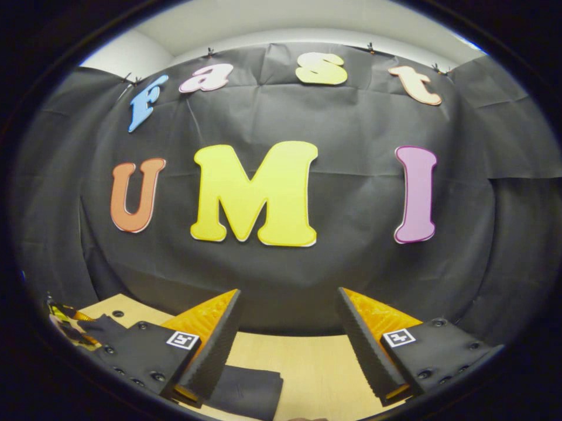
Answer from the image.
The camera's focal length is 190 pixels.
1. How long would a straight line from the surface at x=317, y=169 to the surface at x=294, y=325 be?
The straight-line distance between the surface at x=317, y=169 and the surface at x=294, y=325 is 52.5 centimeters.
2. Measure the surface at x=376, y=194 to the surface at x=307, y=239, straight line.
Straight-line distance, the surface at x=376, y=194 to the surface at x=307, y=239: 22.8 centimeters.
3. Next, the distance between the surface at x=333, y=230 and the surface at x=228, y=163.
The 3D distance between the surface at x=333, y=230 and the surface at x=228, y=163 comes to 35.1 centimeters.
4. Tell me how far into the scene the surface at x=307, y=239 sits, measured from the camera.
From where the picture was taken, the surface at x=307, y=239 is about 46.3 centimeters away.
